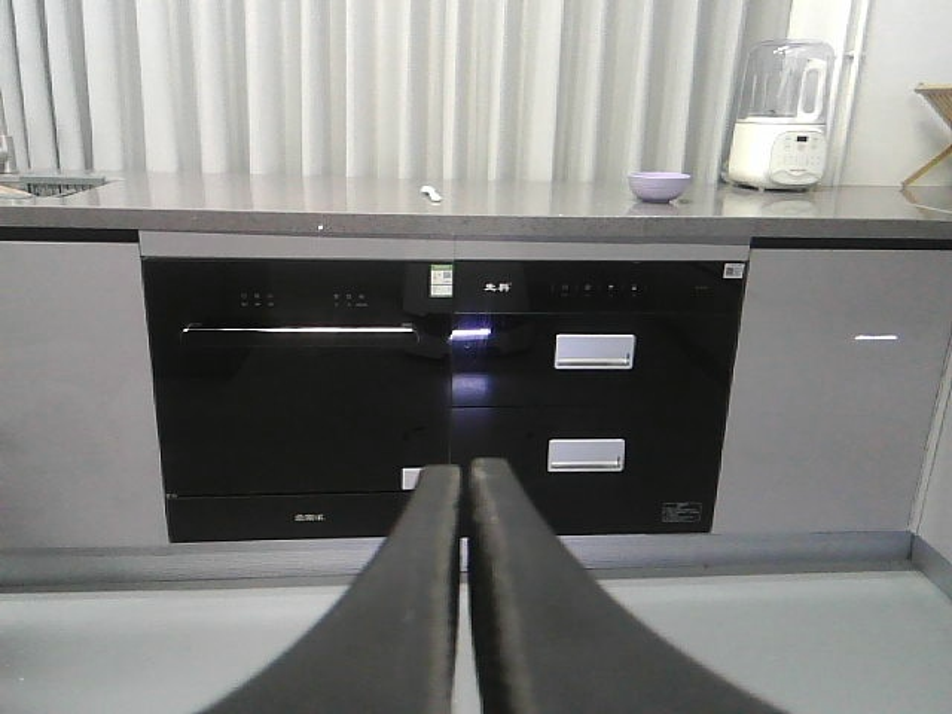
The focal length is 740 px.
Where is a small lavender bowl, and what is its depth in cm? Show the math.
Pixel: (661, 186)
Endpoints: (629, 187), (686, 187)
Size in the image = 686 − 629 = 57 px
Physical size ≈ 11.7 cm
Depth = focal length × physical size / size in the image = 740 × 11.7 / 57 = 151.9 cm
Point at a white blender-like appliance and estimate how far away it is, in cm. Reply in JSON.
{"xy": [781, 115], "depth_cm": 189.2}
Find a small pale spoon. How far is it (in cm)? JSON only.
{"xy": [433, 195], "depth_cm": 159.2}
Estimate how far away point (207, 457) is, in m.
1.515
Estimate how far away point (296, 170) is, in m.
2.015
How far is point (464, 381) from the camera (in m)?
1.515
